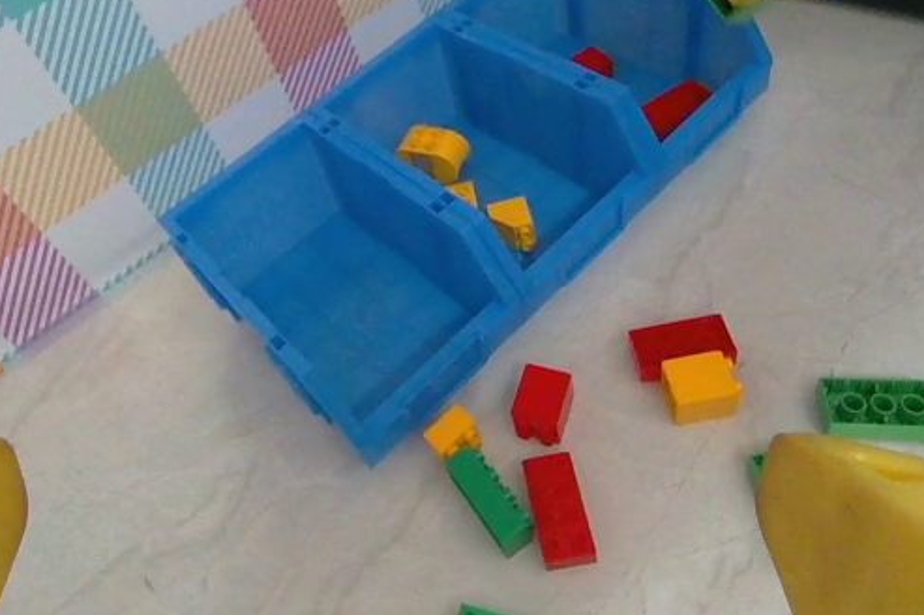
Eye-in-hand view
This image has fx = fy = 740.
Q: To get the green brick at (x=512, y=525) to the red lego at (x=546, y=389), which way does it have to go in the frame: down or up?
A: up
Q: Is the gripper located right or left of the green brick at (x=512, y=525) in the camera view?
A: left
Q: With the gripper not moving, is it right or left that the red lego at (x=546, y=389) must go in the image to align with it?
A: left
